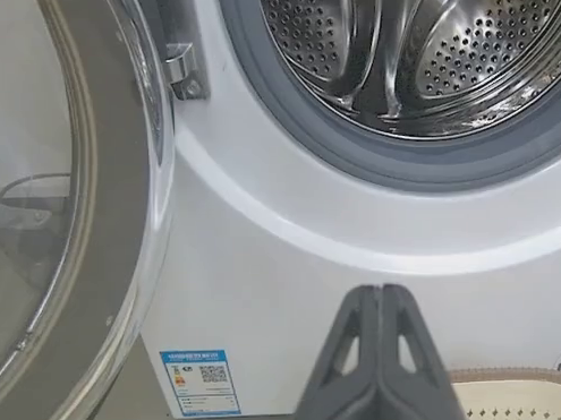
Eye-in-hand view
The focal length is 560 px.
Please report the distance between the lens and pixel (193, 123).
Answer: 47.6 cm
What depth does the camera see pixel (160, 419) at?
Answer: 69.6 cm
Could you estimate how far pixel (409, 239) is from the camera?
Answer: 50.5 cm
